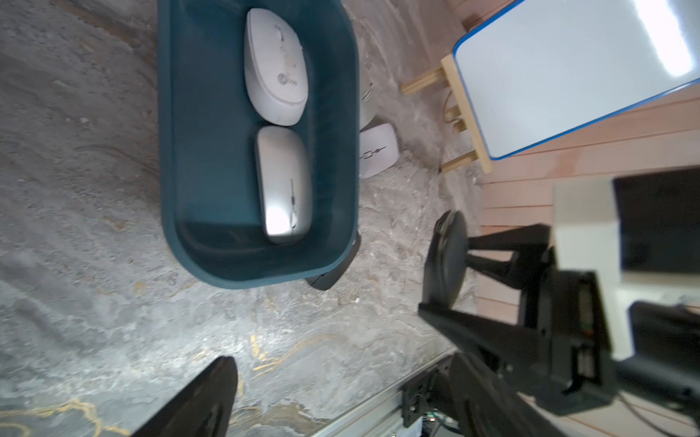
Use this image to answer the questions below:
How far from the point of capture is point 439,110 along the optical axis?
1.624 feet

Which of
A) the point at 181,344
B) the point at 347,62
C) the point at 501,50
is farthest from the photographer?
the point at 501,50

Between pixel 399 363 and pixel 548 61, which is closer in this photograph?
pixel 548 61

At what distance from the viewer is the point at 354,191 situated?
246mm

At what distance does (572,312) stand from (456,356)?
11.1 cm

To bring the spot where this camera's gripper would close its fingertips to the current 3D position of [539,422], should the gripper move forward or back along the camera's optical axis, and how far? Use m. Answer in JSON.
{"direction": "back", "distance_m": 0.036}

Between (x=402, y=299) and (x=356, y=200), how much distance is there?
9.56 inches

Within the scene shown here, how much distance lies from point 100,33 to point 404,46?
39.3 cm

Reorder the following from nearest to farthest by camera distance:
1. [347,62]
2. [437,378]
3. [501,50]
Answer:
[347,62], [501,50], [437,378]

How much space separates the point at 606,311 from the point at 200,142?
0.27 meters

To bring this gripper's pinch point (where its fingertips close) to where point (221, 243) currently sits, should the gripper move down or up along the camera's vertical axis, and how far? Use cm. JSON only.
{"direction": "up", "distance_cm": 3.4}

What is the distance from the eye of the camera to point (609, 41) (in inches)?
11.94

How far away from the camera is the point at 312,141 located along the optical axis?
0.899ft

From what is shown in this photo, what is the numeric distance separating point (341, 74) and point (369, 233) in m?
0.19

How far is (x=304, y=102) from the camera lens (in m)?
0.24

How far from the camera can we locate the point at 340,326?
326mm

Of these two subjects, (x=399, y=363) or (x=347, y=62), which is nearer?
(x=347, y=62)

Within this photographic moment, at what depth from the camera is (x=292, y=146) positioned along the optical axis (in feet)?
0.81

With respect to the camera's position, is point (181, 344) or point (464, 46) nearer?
point (181, 344)

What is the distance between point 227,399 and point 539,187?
0.79m

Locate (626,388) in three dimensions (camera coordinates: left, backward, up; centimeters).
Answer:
(-16.0, -13.8, -8.7)

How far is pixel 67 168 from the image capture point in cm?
16.0

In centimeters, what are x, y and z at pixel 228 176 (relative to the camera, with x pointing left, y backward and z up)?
(10.5, -22.3, 4.0)

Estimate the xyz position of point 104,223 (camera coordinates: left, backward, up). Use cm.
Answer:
(16.8, -17.2, 0.0)

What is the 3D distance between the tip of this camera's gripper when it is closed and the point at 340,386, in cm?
27.9

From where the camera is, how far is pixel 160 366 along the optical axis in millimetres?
195

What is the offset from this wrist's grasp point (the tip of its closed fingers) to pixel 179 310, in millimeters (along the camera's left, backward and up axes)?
(136, -108, -17)
